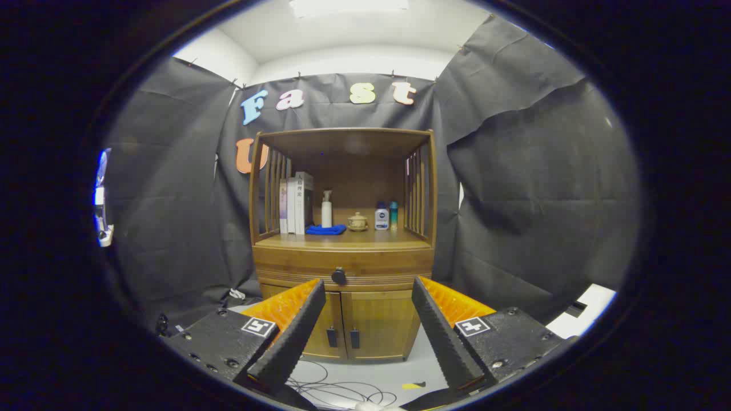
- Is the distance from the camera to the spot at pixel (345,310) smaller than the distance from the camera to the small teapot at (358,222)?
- yes
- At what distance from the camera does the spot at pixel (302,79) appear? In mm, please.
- 1109 millimeters
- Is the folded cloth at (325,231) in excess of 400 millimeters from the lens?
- yes
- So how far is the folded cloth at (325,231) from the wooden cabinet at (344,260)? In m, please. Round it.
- 0.24 meters
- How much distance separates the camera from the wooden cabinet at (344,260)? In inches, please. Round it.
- 19 inches
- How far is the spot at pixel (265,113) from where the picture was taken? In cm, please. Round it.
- 107 centimeters
